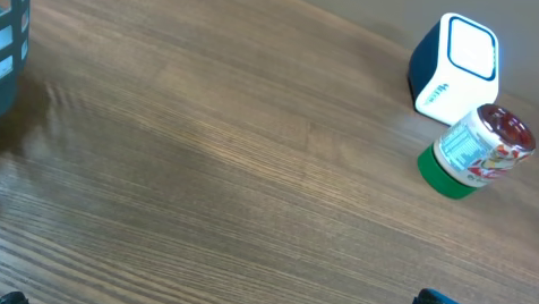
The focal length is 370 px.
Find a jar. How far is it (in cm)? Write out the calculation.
Pixel: (486, 144)
Edges: (455, 123), (494, 178)
Apparent span = √((494 − 455)² + (178 − 123)²) = 67 px
Actual span ≈ 6.6 cm
Distance = focal length × actual span / apparent span = 370 × 6.6 / 67 = 36.4 cm
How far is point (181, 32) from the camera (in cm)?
41.3
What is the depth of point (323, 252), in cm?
29.8
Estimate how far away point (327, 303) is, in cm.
27.2
